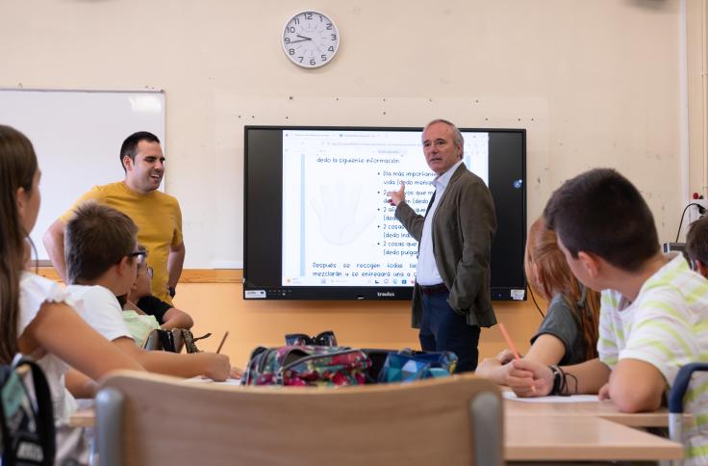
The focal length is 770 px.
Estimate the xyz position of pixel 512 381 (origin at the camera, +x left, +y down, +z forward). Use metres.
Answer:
(-0.38, 0.35, 1.83)

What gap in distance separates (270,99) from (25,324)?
3.42 metres

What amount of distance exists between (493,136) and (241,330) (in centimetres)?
191

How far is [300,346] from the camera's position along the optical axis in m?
1.62

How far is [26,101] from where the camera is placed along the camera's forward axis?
4.66 meters

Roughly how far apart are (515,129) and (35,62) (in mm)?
2936

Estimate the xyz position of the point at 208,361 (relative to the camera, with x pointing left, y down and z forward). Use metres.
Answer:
(0.39, 0.34, 2.04)

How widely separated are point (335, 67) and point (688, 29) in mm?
2243

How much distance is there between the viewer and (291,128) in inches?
180

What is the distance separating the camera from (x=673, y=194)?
4801mm

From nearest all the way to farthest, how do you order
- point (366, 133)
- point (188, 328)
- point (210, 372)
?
1. point (210, 372)
2. point (188, 328)
3. point (366, 133)

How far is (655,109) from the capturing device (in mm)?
4836

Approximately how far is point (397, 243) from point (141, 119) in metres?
1.73

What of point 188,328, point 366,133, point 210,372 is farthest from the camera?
point 366,133

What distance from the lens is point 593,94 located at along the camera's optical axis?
482cm

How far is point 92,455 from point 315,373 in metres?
0.46

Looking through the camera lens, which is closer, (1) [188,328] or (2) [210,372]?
(2) [210,372]

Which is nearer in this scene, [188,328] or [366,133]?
[188,328]

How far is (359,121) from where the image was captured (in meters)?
4.71

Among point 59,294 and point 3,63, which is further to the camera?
point 3,63

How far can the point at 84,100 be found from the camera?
4.68 meters

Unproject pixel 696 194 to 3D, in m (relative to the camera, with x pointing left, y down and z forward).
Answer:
(-2.11, -0.24, 4.74)

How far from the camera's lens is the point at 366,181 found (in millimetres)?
4613
